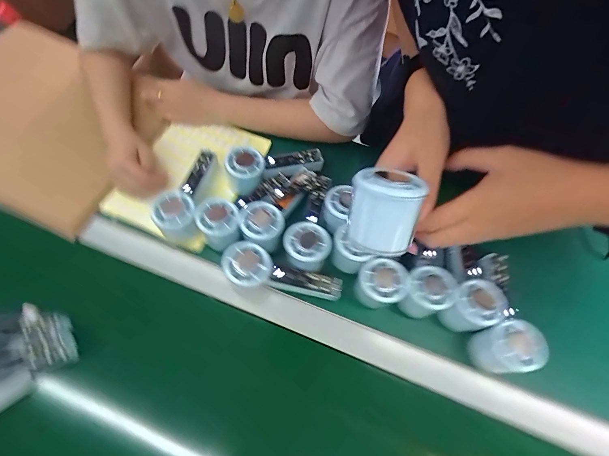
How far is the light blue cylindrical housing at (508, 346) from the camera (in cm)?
38.3
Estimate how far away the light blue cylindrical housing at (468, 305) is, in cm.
40.7
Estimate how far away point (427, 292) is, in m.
0.383
